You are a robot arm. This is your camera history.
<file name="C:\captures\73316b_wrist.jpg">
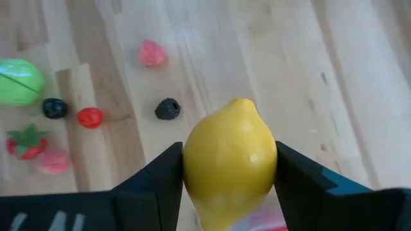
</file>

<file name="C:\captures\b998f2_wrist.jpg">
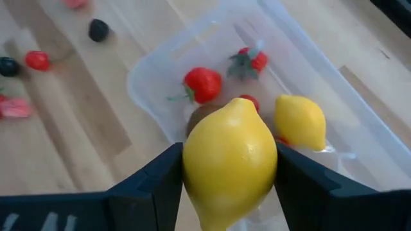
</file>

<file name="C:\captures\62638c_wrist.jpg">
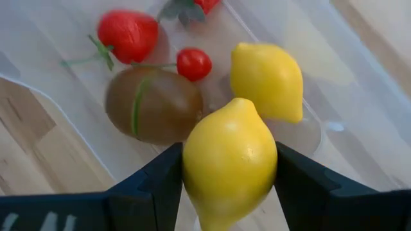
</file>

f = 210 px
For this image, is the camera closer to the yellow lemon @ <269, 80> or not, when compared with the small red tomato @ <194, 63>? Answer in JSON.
{"answer": true}
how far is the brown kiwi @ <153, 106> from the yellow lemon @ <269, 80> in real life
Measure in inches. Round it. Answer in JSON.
{"answer_in": 3}
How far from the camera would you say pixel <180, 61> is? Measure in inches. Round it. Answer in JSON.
{"answer_in": 6}
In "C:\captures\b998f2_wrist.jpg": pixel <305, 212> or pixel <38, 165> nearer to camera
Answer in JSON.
{"answer": "pixel <305, 212>"}
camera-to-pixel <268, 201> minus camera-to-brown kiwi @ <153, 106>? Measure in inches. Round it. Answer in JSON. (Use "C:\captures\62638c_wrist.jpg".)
{"answer_in": 2}
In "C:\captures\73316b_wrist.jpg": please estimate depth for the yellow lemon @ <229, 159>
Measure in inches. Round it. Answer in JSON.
{"answer_in": 3}
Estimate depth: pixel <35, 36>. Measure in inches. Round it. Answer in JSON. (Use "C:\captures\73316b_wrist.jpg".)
{"answer_in": 10}
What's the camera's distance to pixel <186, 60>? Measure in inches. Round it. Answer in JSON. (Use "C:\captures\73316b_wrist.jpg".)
{"answer_in": 9}
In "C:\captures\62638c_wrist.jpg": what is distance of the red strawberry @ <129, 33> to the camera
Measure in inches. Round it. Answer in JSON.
{"answer_in": 5}
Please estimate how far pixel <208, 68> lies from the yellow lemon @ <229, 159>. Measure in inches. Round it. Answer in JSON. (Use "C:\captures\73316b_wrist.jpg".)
{"answer_in": 7}
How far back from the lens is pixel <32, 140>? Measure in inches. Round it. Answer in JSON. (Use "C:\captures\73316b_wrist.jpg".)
{"answer_in": 9}
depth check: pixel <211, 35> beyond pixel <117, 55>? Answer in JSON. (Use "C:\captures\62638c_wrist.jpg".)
{"answer": true}
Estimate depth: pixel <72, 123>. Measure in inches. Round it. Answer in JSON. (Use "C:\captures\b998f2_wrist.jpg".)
{"answer_in": 10}
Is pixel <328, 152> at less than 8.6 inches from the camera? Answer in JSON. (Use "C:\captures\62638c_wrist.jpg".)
{"answer": true}
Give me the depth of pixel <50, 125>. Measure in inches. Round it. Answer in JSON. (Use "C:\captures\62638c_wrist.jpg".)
{"answer_in": 8}
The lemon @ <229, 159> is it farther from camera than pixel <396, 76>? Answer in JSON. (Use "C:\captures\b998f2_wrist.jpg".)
{"answer": false}
